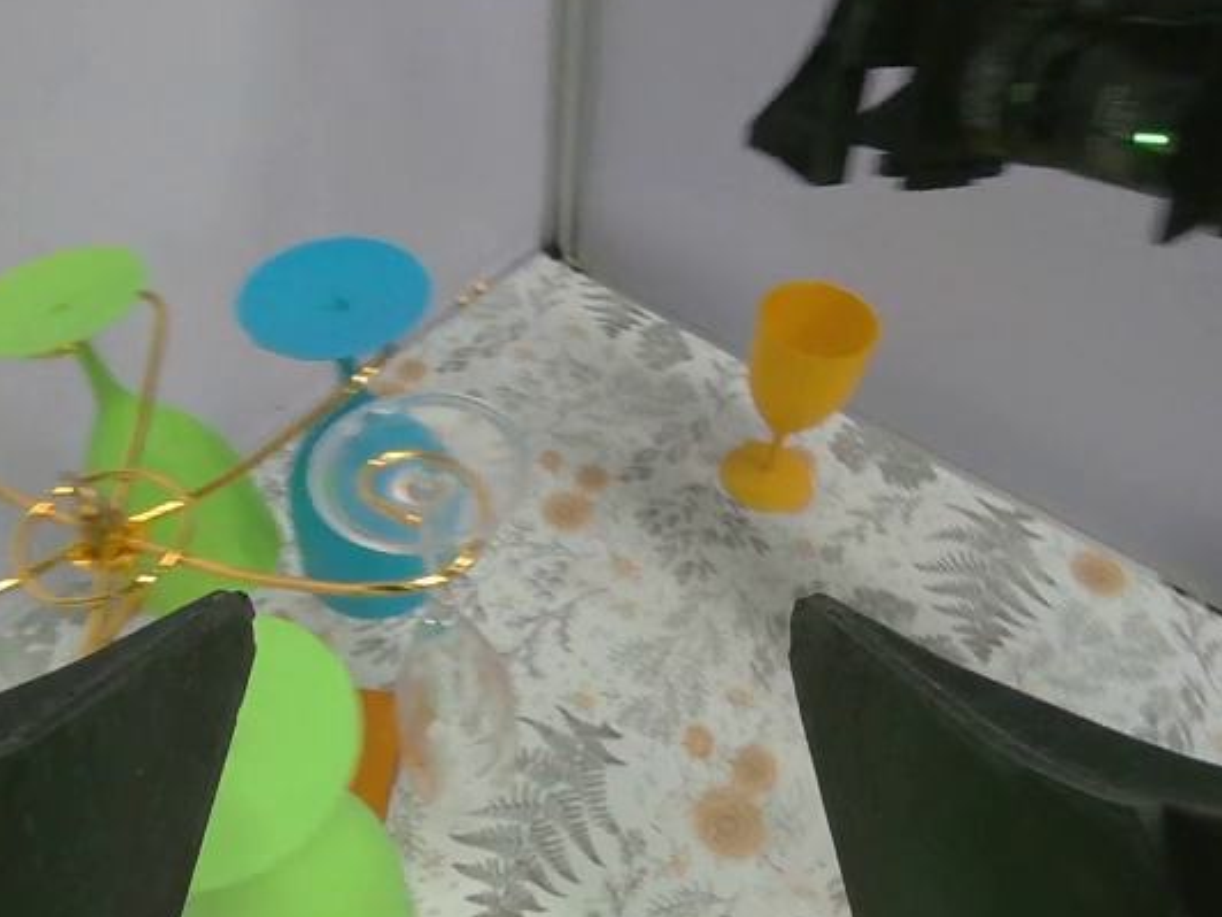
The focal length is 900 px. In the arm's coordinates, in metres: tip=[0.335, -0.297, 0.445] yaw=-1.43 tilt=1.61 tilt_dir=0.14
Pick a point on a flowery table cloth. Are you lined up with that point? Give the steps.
Flowery table cloth: pixel (648, 890)
Spot straight below the gripper: below the image
Offset right in the image ≈ 0.094 m
Offset up in the image ≈ 0.095 m
Image right, in the arm's axes = (cos(yaw), sin(yaw)) = (cos(-1.43), sin(-1.43)) = (0.140, -0.990)
Image up, in the arm's axes = (-sin(yaw), cos(yaw)) = (0.990, 0.140)
Move = offset right × image right + offset up × image up = 0.094 × (0.140, -0.990) + 0.095 × (0.990, 0.140) = (0.107, -0.080) m
Goal = tip + move = (0.335, -0.297) + (0.107, -0.080) = (0.442, -0.377) m
Length of the move = √(0.107² + (-0.080)²) = 0.134 m
Lined up (within 0.02 m)? 0.134 ≥ 0.02, so no
